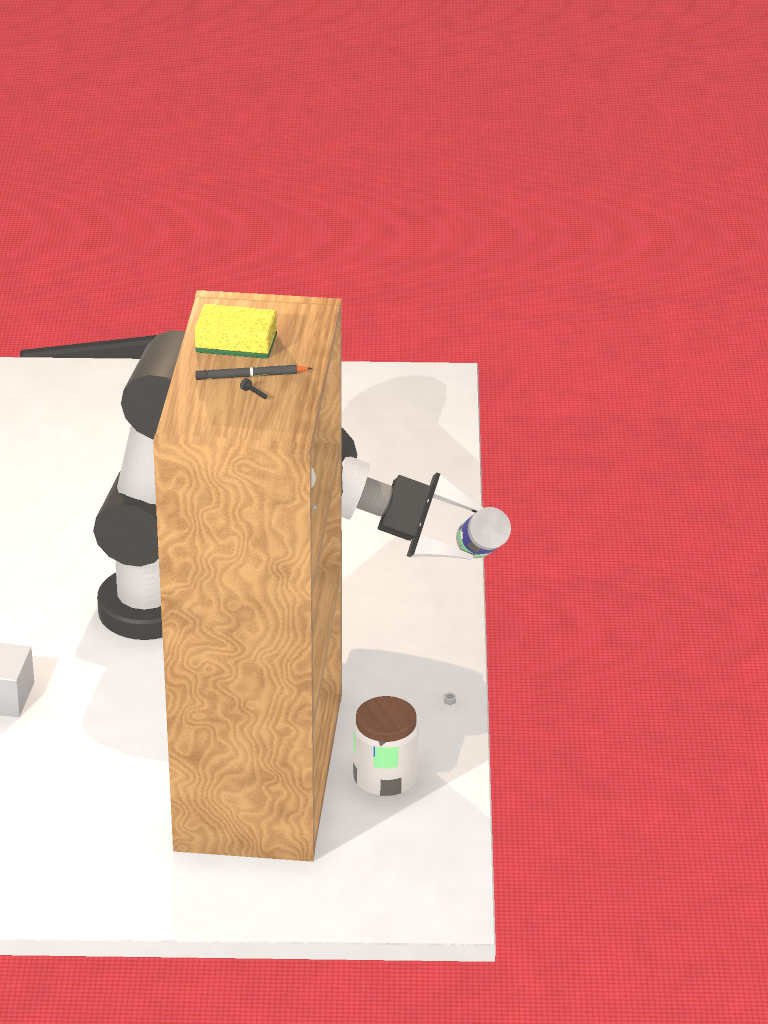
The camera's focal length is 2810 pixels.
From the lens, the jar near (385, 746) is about 11.8 feet away.
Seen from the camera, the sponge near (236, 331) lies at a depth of 10.9 feet.
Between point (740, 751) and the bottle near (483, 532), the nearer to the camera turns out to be the bottle near (483, 532).
